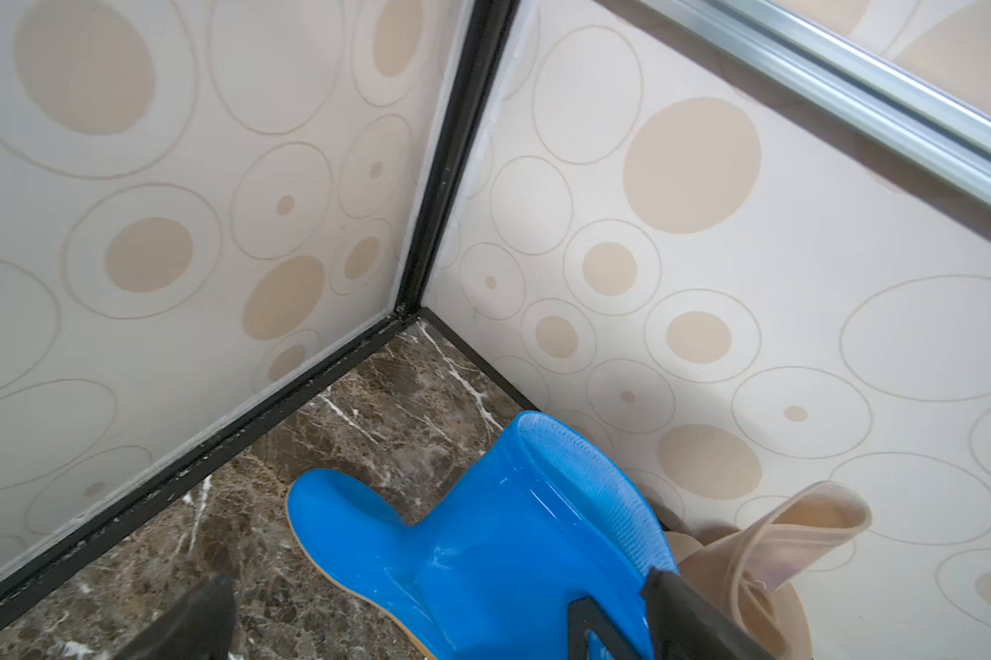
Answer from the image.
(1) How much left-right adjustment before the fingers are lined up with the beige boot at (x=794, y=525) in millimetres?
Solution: right 228
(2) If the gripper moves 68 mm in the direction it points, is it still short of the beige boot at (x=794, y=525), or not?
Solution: Yep
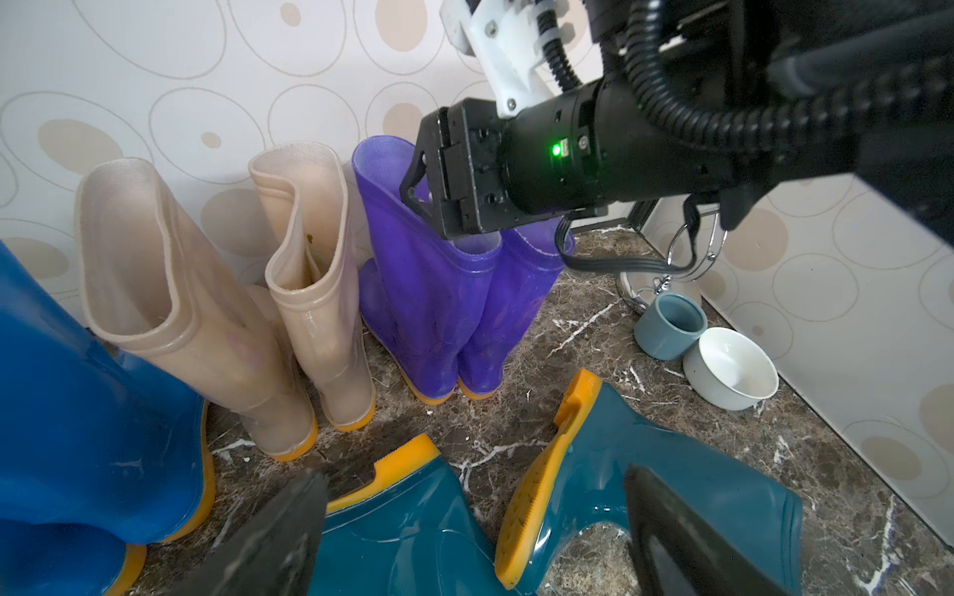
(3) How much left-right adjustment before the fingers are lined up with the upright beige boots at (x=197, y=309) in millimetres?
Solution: left 156
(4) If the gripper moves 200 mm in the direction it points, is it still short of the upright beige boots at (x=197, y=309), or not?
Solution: Nope
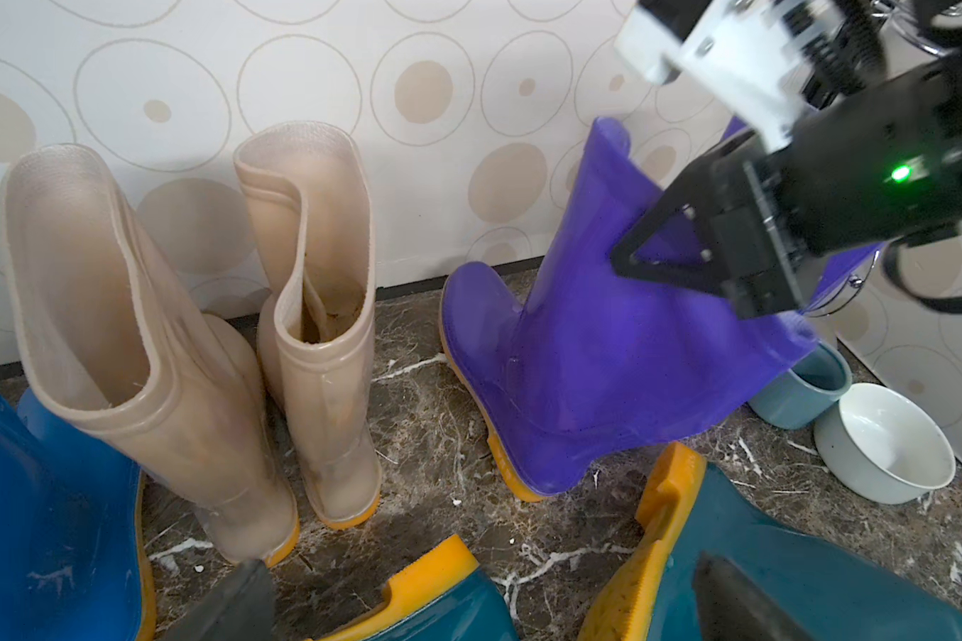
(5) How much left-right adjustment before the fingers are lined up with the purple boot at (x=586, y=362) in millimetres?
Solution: right 69
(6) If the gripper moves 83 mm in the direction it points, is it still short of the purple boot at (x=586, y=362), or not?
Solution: Yep
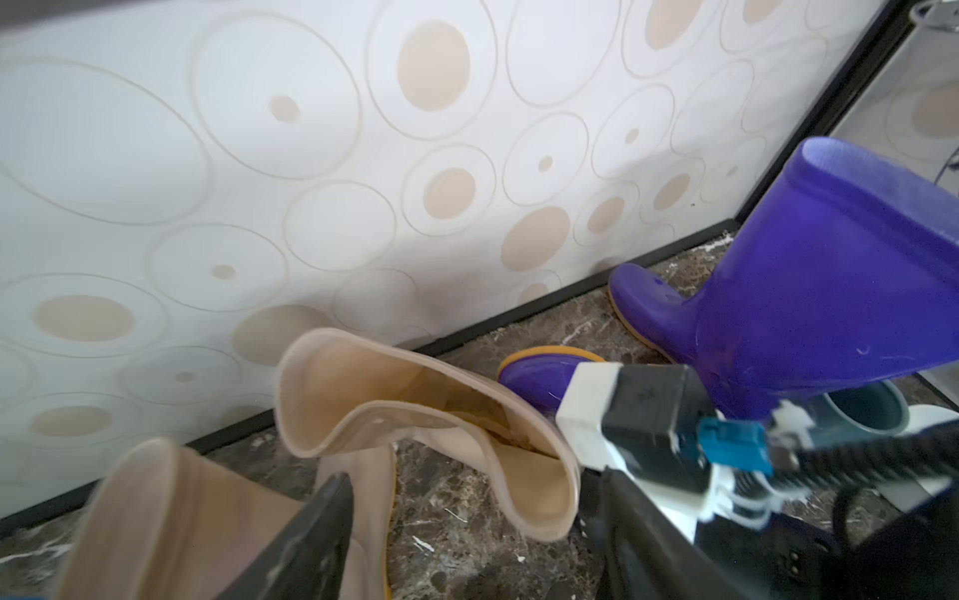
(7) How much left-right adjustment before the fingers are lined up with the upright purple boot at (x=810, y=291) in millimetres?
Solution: right 260
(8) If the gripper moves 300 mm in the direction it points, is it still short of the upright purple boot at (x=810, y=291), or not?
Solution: Nope
